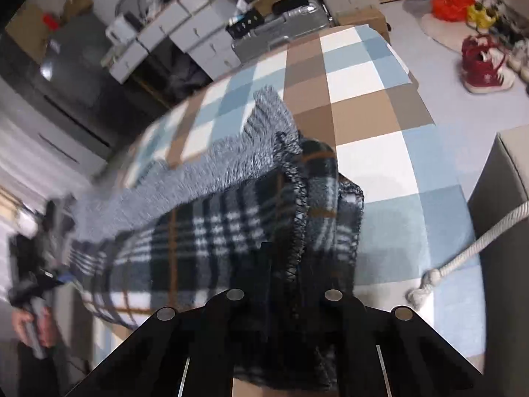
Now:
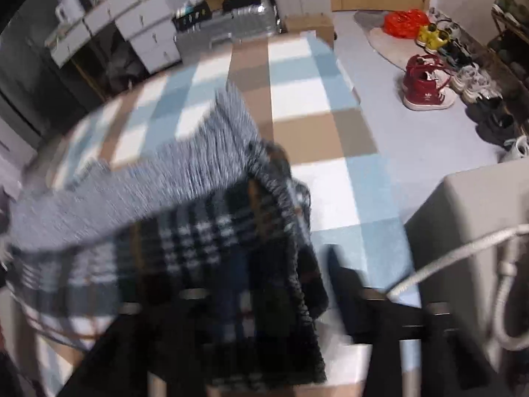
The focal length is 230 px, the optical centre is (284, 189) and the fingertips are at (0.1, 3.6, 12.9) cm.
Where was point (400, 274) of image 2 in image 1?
[461, 243]
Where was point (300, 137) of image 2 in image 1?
[358, 115]
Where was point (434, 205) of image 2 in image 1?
[492, 168]
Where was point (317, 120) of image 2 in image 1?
[372, 99]
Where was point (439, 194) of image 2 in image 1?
[495, 155]
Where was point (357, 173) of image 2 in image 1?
[414, 144]
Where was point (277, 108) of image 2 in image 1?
[334, 93]
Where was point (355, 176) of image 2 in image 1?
[412, 147]
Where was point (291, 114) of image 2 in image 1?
[348, 97]
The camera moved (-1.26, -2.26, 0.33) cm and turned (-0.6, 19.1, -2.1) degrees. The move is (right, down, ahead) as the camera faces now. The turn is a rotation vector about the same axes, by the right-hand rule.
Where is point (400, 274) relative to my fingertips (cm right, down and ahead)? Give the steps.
Match in image 1: (461, 243)
Lens distortion: too large to triangulate
Depth ~ 14.4 cm
Right of the camera ~ 8.4 cm
Down from the camera ~ 6.2 cm
From the fingertips = (right, down, depth) - fingertips = (8.4, 6.2, 14.4) - (0.1, 3.6, 12.9) = (8.3, 2.6, 1.5) cm
Between the fingers? no
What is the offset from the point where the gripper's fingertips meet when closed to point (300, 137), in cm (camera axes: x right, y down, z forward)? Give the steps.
Match in image 1: (358, 115)
Lens distortion: too large to triangulate
Depth ~ 21.5 cm
Right of the camera = (x - centre x) * depth / focal length = (300 - 284) * 21.5 / 230 = 1.5 cm
Down from the camera = (y - centre y) * depth / focal length = (137 - 189) * 21.5 / 230 = -4.9 cm
From the fingertips = (right, down, depth) - fingertips = (1.5, -4.9, 21.5) - (0.1, 3.6, 12.9) = (1.4, -8.5, 8.6) cm
Between the fingers? no
